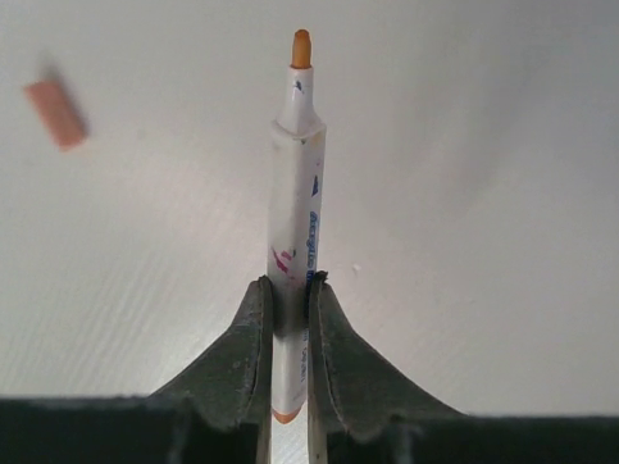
Q1. Is point x=555, y=356 nearer to the camera than point x=240, y=278, or the other way round? Reply in plain English.
A1. point x=555, y=356

Q2. Estimate the real-world distance between point x=555, y=356 and point x=387, y=250. No need to be exact. Reply in plain English.
A2. About 3 inches, straight-line.

Q3. In terms of distance from the camera, does point x=241, y=399 exceed point x=387, y=250?
A3. no

Q4. Find the distance between point x=473, y=4 and the camera. No need to be exact. Reply in plain English.
A4. It's roughly 7 inches from the lens.

